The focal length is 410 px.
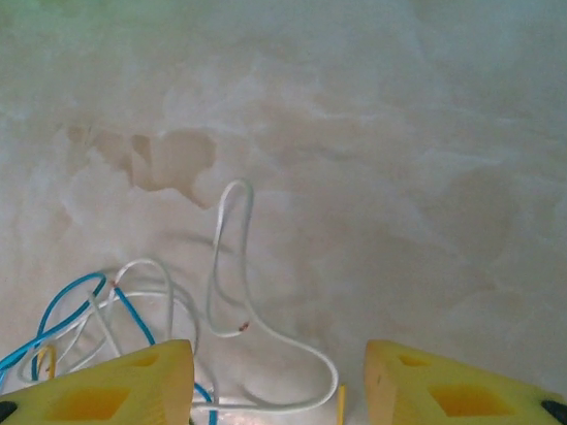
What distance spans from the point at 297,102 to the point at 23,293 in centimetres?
14.0

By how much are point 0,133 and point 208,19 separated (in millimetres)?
117

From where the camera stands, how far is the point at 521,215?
0.365ft

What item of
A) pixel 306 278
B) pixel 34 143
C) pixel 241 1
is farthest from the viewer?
pixel 34 143

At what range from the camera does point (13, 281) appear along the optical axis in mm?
173

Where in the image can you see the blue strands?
(60, 293)

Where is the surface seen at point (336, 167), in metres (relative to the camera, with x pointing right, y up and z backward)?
(0.017, 0.014, -0.131)

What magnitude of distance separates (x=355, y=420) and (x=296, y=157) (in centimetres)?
8.3

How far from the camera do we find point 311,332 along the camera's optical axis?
12.6cm

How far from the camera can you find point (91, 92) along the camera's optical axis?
6.76 inches

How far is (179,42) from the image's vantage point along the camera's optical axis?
0.159 metres

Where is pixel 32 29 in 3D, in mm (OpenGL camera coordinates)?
(-121, 88, -191)

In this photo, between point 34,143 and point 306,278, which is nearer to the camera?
point 306,278

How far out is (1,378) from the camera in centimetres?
16.8

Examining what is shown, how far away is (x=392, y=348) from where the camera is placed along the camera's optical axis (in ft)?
0.279

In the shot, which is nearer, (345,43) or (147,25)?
(345,43)

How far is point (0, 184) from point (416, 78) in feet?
0.604

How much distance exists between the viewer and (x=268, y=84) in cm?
14.3
